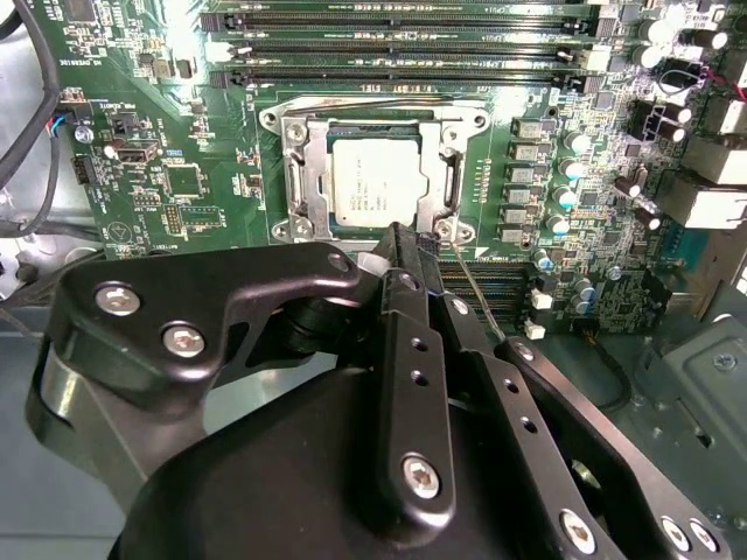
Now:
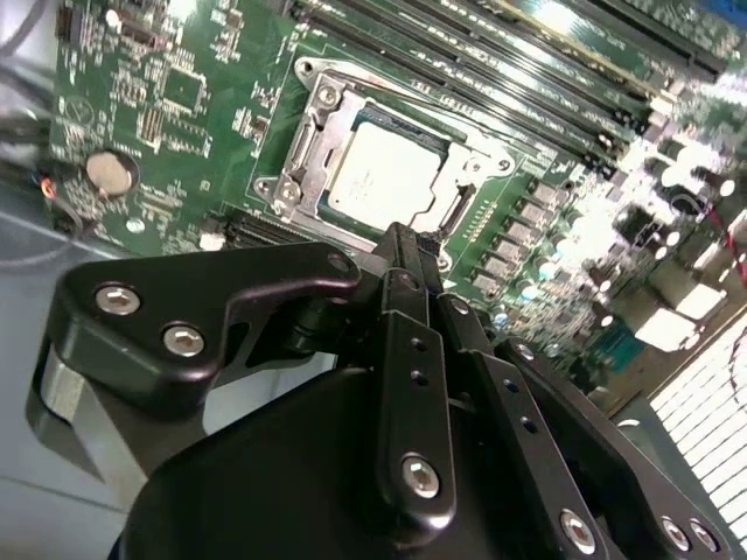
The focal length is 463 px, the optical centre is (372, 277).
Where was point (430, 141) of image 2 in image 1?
[401, 131]
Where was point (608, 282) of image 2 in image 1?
[637, 187]
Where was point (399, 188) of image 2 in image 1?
[392, 184]
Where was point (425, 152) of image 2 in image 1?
[400, 142]
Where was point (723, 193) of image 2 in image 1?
[717, 47]
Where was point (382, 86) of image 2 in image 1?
[338, 105]
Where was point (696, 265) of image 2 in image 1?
[724, 131]
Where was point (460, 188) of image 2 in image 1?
[447, 160]
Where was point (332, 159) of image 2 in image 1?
[323, 184]
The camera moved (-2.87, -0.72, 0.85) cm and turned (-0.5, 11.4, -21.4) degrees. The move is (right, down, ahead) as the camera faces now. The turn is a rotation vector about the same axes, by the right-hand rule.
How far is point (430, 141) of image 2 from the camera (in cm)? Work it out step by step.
In image 1: (401, 131)
Lens distortion: small
Corrected for the turn = (401, 131) rotated by (0.5, -11.4, 21.4) degrees = (363, 131)
Parallax in x = 363 - 430 = -67 px
Pixels from centre = 363 - 372 = -9 px
Depth = (focal length · move right - pixels from centre · move ahead) / parallax = (463 · (-2.87) - (-9) · 0.85) / (-67) = (-1328.81 - (-7.65)) / (-67) = -1321.16 / (-67) = 19.7 cm
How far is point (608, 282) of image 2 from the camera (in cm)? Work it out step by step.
In image 1: (637, 187)
Lens distortion: small
Corrected for the turn = (637, 187) rotated by (0.5, -11.4, 21.4) degrees = (541, 269)
Parallax in x = 541 - 608 = -67 px
Pixels from centre = 541 - 372 = 169 px
Depth = (focal length · move right - pixels from centre · move ahead) / parallax = (463 · (-2.87) - 169 · 0.85) / (-67) = (-1328.81 - 143.65) / (-67) = -1472.46 / (-67) = 22.0 cm
